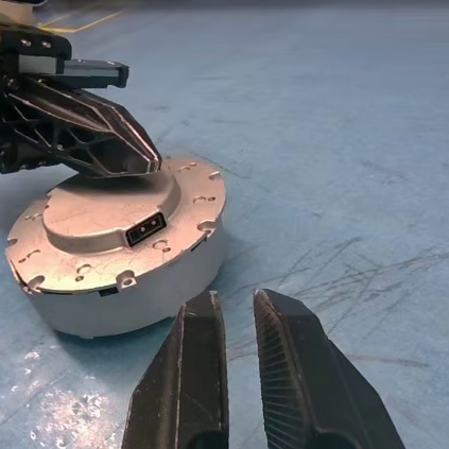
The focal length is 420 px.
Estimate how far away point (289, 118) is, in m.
0.288
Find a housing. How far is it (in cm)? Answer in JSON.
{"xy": [133, 291], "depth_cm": 15.1}
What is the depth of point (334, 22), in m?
0.434
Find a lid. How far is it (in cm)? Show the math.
Position in the image: (114, 218)
Endpoints: (12, 272), (222, 228)
Span in pixels = √((222 − 12)² + (272 − 228)²) = 215 px
Physical span ≈ 8.5 cm
Distance = focal length × physical span / span in pixels = 420 × 8.5 / 215 = 16.6 cm
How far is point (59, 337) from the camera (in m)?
0.180
